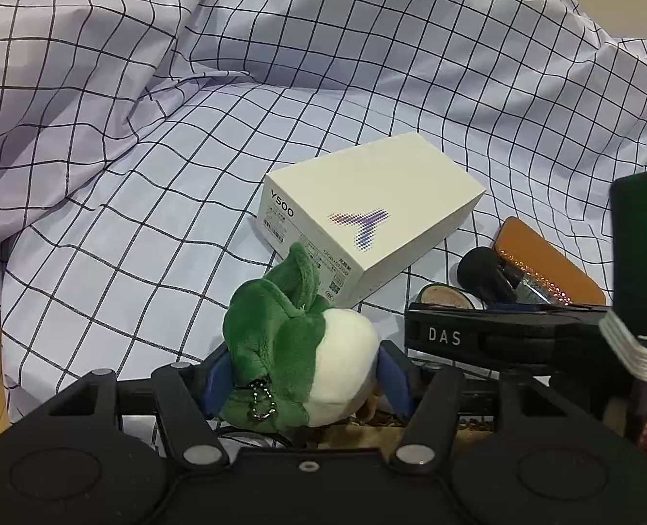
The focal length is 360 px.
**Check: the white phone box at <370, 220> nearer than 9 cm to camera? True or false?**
False.

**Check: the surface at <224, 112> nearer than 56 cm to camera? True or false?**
True.

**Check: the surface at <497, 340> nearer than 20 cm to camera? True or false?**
True.

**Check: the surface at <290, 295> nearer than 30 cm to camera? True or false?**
True.

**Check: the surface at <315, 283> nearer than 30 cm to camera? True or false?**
True.

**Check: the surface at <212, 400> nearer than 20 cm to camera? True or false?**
True.

